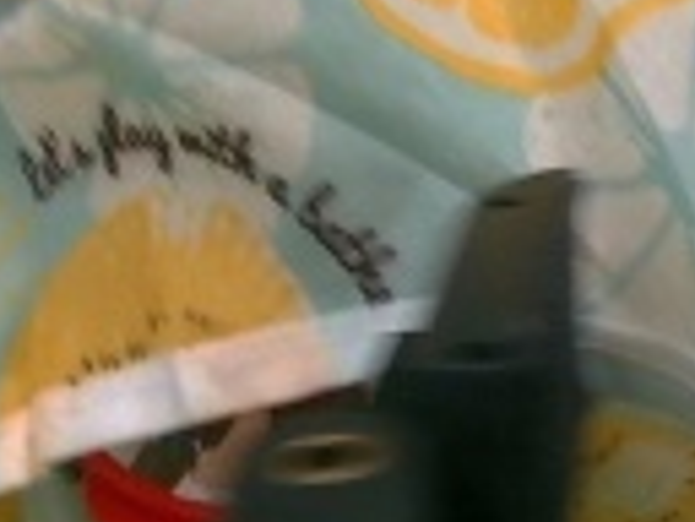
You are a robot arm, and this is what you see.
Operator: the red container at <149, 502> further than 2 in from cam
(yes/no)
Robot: Yes
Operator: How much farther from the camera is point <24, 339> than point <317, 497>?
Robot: Approximately 2.9 in.
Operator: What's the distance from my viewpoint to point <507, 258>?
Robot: It's about 3.5 in away.
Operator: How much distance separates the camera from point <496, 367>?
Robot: Around 2.9 in.
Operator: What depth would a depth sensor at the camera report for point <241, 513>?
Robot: Roughly 2.7 in from the viewpoint.
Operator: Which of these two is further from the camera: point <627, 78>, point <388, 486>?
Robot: Probably point <627, 78>.
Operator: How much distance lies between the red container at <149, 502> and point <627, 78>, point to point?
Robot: Approximately 2.8 in.
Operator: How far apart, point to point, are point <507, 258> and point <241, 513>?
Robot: Close to 1.2 in.
